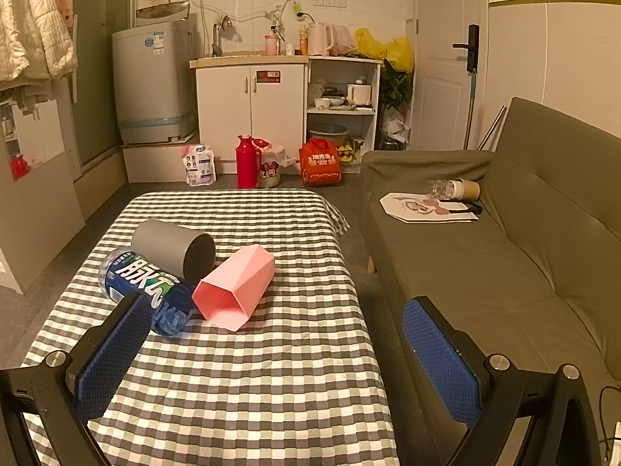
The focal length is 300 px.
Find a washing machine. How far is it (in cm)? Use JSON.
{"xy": [152, 54], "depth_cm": 157.1}
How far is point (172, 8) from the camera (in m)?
1.794
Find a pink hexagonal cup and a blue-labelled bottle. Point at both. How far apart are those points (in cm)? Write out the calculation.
Pink hexagonal cup: pixel (215, 299), depth ≈ 32.7 cm
Blue-labelled bottle: pixel (125, 271), depth ≈ 29.5 cm
Gap in the image plane ≈ 10.1 cm
Depth gap = 32.7 - 29.5 = 3.2 cm
Distance = √(gap in the image plane² + depth gap²) = √(10.1² + 3.2²) = 10.6 cm
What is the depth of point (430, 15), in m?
1.503
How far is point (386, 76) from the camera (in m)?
1.842
